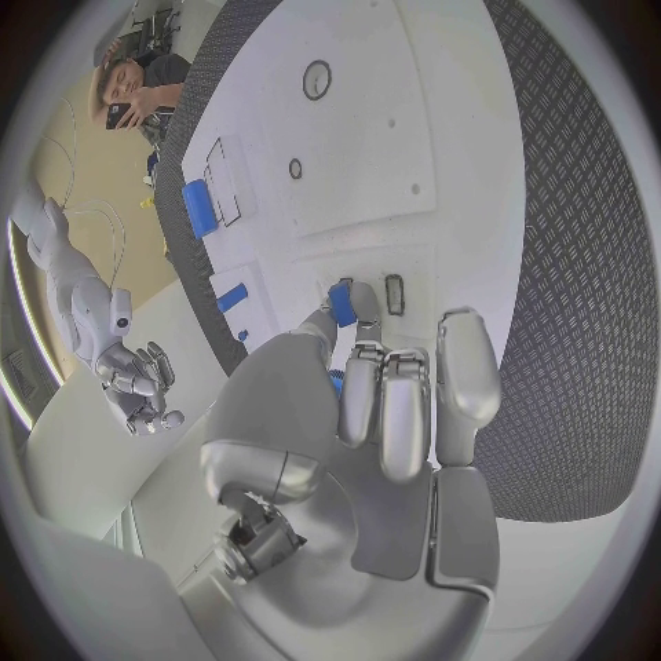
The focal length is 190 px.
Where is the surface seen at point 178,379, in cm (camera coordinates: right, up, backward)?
(-116.5, -27.9, -111.0)

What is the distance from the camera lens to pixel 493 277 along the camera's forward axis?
0.08m

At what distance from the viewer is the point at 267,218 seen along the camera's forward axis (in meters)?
0.15

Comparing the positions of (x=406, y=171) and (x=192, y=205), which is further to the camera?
(x=192, y=205)

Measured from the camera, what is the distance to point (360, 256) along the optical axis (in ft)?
0.39

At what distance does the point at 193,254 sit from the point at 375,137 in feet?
1.30

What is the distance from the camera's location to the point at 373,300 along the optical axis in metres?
0.12

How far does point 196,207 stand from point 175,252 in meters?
0.34

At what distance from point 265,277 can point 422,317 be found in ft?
0.54

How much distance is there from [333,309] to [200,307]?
0.49 meters

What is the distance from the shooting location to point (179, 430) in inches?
43.93

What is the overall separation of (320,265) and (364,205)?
0.05 meters

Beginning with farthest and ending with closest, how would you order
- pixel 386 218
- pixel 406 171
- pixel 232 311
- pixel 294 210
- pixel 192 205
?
pixel 232 311 > pixel 192 205 > pixel 294 210 > pixel 386 218 > pixel 406 171

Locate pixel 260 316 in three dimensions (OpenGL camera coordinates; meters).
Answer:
(-0.090, 0.017, -0.224)

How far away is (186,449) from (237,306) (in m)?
1.40

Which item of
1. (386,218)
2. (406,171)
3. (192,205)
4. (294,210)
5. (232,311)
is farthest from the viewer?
(232,311)

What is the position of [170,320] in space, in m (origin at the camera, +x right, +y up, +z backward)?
(-1.169, 0.074, -1.042)

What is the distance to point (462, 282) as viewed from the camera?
92mm

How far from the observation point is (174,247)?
0.38m

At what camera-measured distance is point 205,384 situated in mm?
1319

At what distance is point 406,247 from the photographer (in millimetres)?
101

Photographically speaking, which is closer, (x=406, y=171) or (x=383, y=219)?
(x=406, y=171)
